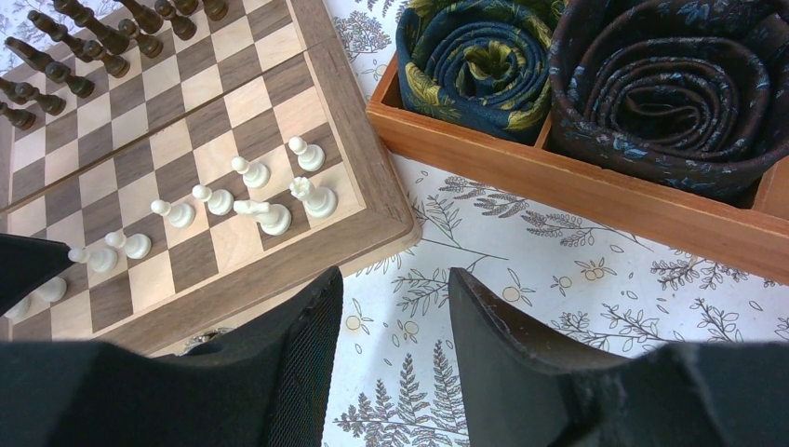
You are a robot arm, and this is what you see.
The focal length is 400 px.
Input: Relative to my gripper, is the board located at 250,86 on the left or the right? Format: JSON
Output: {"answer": "left"}
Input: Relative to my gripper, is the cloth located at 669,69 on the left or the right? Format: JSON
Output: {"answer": "right"}
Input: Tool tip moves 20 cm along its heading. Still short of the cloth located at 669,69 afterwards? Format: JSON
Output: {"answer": false}
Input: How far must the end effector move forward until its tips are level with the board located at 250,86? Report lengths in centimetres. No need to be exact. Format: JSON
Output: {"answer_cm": 16}
